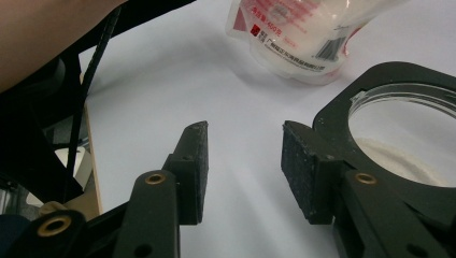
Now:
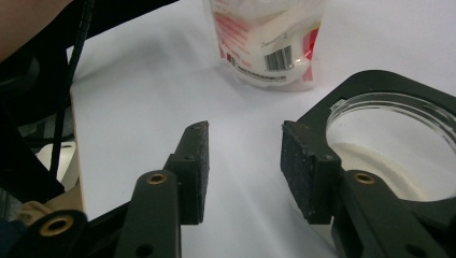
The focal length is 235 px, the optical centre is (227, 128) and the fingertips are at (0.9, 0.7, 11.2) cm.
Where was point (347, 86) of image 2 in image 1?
[367, 78]
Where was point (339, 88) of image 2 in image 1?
[359, 80]
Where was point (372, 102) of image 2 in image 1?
[393, 94]
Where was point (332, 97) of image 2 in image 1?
[353, 88]
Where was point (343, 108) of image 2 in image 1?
[364, 99]
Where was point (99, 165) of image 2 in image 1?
[114, 165]
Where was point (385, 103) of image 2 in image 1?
[406, 95]
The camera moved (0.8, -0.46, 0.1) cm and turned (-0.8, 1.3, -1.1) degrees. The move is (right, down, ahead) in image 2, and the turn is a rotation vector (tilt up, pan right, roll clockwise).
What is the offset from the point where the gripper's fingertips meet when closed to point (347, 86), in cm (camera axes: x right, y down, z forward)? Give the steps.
Match in image 1: (367, 78)
Lens distortion: small
Corrected for the turn = (367, 78) rotated by (0.8, -1.3, 1.1) degrees = (361, 78)
Parallax in x = 361 - 347 = 14 px
Pixels from centre = 361 - 227 = 134 px
Depth = (focal length * move right - pixels from centre * move ahead) / parallax = (235 * 0.8 - 134 * 0.1) / 14 = (188 - 13.4) / 14 = 174.6 / 14 = 12.5 cm
Right of the camera = (x - centre x) * depth / focal length = (347 - 227) * 12.5 / 235 = 6.4 cm
Down from the camera = (y - centre y) * depth / focal length = (86 - 128) * 12.5 / 235 = -2.2 cm
Offset = (right, down, depth) - fingertips = (6.4, -2.2, 12.5) - (0.9, 0.7, 11.2) = (5.5, -2.9, 1.3) cm
Is that point where the fingertips would close? no
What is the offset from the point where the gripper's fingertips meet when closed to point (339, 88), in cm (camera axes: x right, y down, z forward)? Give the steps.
Match in image 1: (359, 80)
Lens distortion: small, but the shift is too small to rely on once the turn is undone
Depth by eye ≈ 12.2 cm
Right of the camera = (x - centre x) * depth / focal length = (339 - 227) * 12.2 / 235 = 5.8 cm
Down from the camera = (y - centre y) * depth / focal length = (88 - 128) * 12.2 / 235 = -2.1 cm
Offset = (right, down, depth) - fingertips = (5.8, -2.1, 12.2) - (0.9, 0.7, 11.2) = (4.9, -2.8, 1.0) cm
Is that point where the fingertips would close? no
